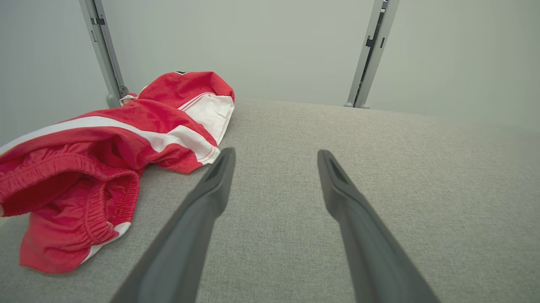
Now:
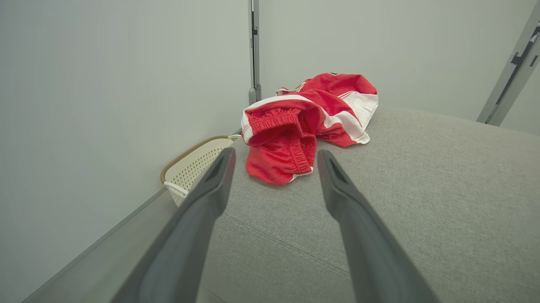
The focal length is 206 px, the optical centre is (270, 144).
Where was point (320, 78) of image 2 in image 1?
[165, 79]
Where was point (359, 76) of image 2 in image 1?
[211, 74]
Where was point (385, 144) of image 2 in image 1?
[242, 156]
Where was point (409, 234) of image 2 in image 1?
[253, 291]
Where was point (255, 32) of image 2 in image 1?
[100, 21]
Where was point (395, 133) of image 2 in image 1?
[256, 138]
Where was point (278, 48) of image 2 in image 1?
[140, 41]
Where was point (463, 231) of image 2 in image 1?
[317, 262]
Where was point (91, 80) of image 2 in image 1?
out of view
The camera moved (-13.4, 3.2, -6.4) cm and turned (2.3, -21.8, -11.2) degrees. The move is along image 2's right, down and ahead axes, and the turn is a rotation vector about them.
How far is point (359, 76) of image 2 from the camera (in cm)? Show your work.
Match in image 1: (211, 74)
Lens distortion: small
With the camera's turn undone = (211, 74) rotated by (-2.3, 21.8, 11.2) degrees = (304, 82)
Shift in x = 304 - 359 = -55 px
Pixels from centre = 304 - 270 = 34 px
Depth = (focal length * move right - pixels from centre * move ahead) / shift = (206 * (-13.4) - 34 * (-6.4)) / (-55) = (-2760.4 - (-217.6)) / (-55) = -2542.8 / (-55) = 46.2 cm
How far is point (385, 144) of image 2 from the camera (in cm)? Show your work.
Match in image 1: (242, 156)
Lens distortion: small
With the camera's turn undone = (242, 156) rotated by (-2.3, 21.8, 11.2) degrees = (318, 167)
Shift in x = 318 - 385 = -67 px
Pixels from centre = 318 - 270 = 48 px
Depth = (focal length * move right - pixels from centre * move ahead) / shift = (206 * (-13.4) - 48 * (-6.4)) / (-67) = (-2760.4 - (-307.2)) / (-67) = -2453.2 / (-67) = 36.6 cm
